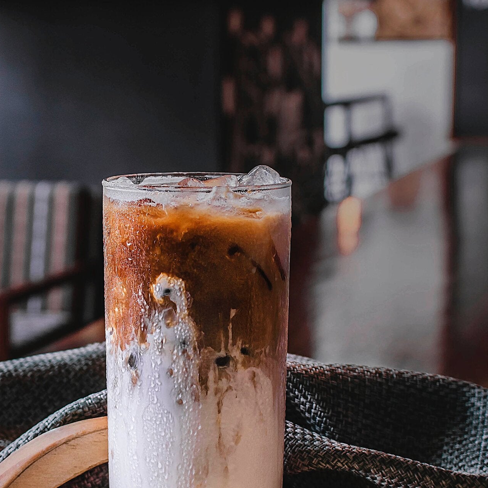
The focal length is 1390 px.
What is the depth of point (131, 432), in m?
0.49
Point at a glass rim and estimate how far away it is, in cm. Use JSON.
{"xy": [188, 188], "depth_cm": 47.5}
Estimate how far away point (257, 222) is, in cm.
47.8
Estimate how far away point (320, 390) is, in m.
0.55
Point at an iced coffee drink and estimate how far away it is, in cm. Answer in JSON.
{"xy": [195, 381], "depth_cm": 47.6}
